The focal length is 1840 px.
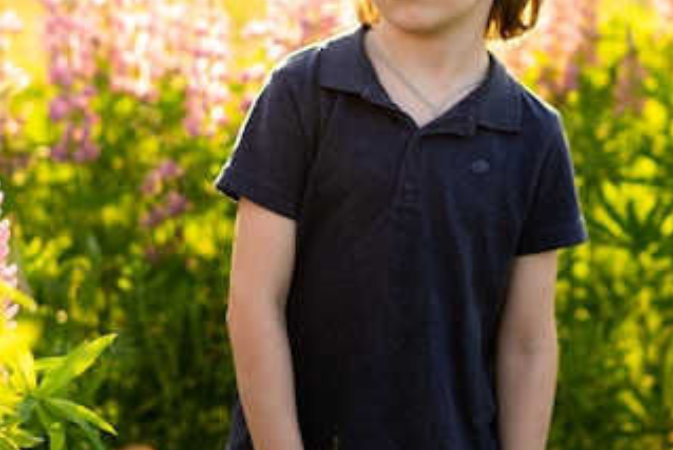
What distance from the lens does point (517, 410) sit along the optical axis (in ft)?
9.37

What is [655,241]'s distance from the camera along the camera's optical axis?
382cm

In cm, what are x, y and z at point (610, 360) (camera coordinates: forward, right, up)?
(397, 59, -29)

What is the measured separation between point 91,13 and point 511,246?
5.54 feet

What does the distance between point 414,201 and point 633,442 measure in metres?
1.58

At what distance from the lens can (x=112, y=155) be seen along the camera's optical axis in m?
4.01

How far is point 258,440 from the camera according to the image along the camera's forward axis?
265cm

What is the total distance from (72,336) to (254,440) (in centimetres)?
109

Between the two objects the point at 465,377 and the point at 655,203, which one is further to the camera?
the point at 655,203

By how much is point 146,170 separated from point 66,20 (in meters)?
0.39

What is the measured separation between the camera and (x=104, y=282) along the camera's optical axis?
3.94 m

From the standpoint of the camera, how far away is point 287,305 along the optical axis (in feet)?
9.18

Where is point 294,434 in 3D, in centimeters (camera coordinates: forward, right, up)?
(265, -6, -30)

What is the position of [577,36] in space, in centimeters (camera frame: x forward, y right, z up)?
(433, 57, 44)

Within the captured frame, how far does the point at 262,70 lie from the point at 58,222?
57 centimetres

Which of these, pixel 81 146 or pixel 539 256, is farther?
pixel 81 146

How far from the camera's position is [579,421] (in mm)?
3905

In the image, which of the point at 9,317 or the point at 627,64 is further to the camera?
the point at 627,64

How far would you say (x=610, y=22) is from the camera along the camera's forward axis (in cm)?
448

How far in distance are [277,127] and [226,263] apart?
119 centimetres

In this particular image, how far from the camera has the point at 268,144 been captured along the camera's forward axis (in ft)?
8.87
